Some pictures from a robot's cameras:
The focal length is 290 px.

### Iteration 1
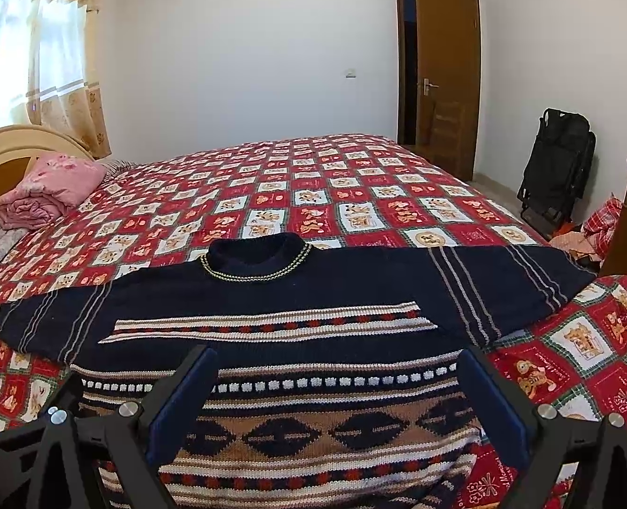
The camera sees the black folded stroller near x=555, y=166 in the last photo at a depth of 143.6 cm.
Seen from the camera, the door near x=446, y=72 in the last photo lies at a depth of 199.7 cm.

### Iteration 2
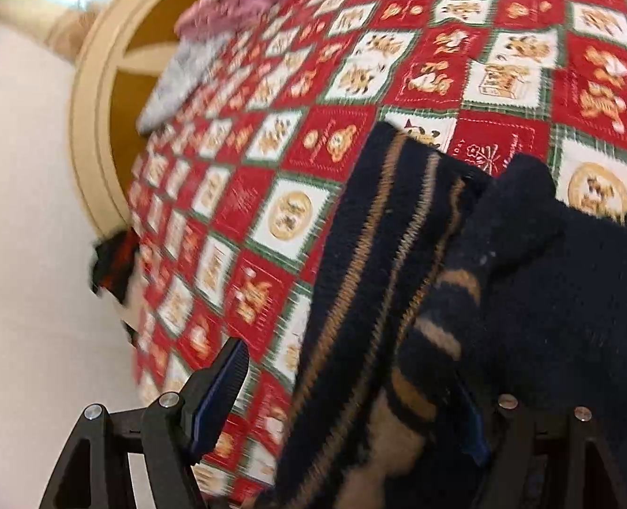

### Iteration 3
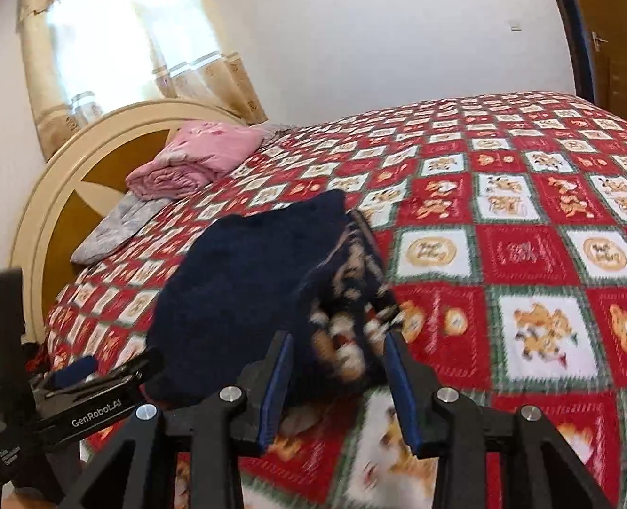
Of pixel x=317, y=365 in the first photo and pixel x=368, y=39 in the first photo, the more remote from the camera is pixel x=368, y=39 in the first photo.
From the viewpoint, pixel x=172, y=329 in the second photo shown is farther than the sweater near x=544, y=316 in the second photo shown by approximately 31.1 cm.
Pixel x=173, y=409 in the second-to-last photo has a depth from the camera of 6.7 cm.
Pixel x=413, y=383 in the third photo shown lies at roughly 8.1 cm from the camera.
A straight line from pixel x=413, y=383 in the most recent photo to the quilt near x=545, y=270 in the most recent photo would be 21.5 cm long.
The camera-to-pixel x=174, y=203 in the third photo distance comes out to 107.5 cm.
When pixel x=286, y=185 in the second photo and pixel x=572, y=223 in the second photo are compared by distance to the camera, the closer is pixel x=572, y=223 in the second photo.
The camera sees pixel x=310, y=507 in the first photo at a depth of 17.5 cm.
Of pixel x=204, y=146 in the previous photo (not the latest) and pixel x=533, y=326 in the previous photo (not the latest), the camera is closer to pixel x=533, y=326 in the previous photo (not the latest).
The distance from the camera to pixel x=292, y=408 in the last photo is 19.6 cm.
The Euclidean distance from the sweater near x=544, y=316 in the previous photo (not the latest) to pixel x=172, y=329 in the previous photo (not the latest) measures 47.5 cm.
